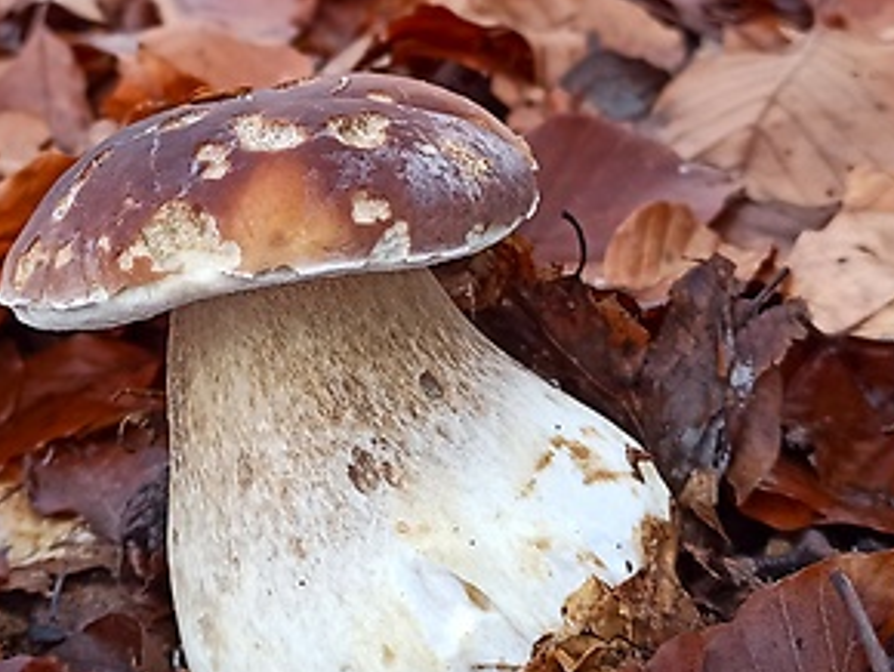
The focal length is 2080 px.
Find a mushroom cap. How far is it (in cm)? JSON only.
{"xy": [269, 198], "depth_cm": 32.4}
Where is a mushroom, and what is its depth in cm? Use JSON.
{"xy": [349, 414], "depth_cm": 35.6}
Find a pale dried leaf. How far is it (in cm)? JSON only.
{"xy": [799, 115], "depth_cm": 46.3}
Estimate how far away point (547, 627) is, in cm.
33.7
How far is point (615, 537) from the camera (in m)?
0.35
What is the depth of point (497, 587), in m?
0.34
